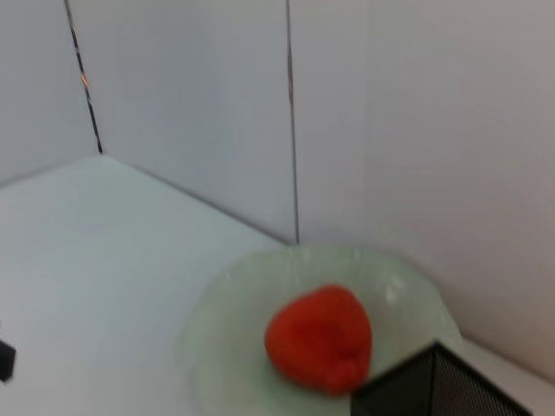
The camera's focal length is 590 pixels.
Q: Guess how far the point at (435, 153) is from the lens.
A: Around 47.8cm.
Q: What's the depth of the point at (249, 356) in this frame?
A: Around 50.3cm.
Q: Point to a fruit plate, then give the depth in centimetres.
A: (223, 314), 51.0cm
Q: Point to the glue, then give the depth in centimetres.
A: Glue not visible.
